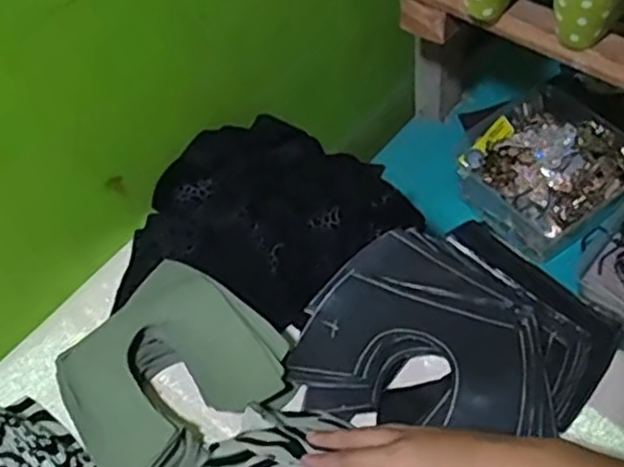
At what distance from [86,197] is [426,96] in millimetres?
435

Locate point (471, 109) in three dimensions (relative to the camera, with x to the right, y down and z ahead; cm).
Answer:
(20.5, -15.8, 91.7)

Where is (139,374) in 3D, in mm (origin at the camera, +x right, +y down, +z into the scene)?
(-141, 115, 581)

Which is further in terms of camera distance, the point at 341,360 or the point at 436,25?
the point at 436,25

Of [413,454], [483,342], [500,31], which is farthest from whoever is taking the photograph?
[500,31]

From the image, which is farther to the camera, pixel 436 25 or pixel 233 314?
pixel 436 25

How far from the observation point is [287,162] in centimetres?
64.3

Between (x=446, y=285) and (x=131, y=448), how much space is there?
27.4 centimetres

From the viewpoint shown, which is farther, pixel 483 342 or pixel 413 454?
pixel 483 342

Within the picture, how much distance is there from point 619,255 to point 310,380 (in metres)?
0.354

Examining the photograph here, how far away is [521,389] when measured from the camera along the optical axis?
20.23 inches

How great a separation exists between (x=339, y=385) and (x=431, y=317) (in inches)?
3.52

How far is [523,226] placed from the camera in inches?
29.14

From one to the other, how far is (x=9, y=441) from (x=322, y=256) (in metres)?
0.278

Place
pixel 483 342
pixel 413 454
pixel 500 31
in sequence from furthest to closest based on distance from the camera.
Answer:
1. pixel 500 31
2. pixel 483 342
3. pixel 413 454

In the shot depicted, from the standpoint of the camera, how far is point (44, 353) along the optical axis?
0.621 m

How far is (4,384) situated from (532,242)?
0.522m

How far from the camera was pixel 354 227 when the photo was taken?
60.2 centimetres

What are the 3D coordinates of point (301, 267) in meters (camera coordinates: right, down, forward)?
(-0.008, 0.029, 0.594)

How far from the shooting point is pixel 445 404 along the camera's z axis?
52.4 cm

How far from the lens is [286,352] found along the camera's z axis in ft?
1.821

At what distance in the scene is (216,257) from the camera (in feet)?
2.010

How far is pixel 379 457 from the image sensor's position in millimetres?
429
